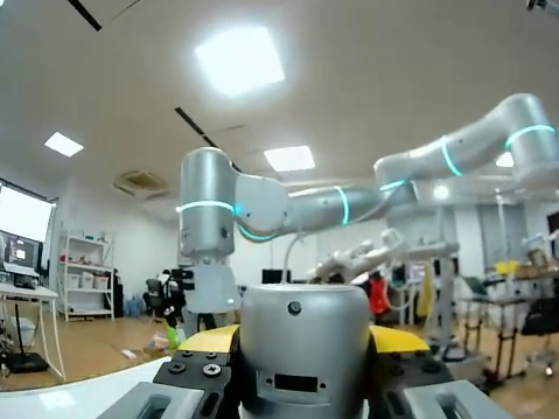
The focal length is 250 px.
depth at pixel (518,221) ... 3.1 meters.
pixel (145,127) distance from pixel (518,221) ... 6.3 meters.
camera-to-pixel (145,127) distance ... 2.6 meters.
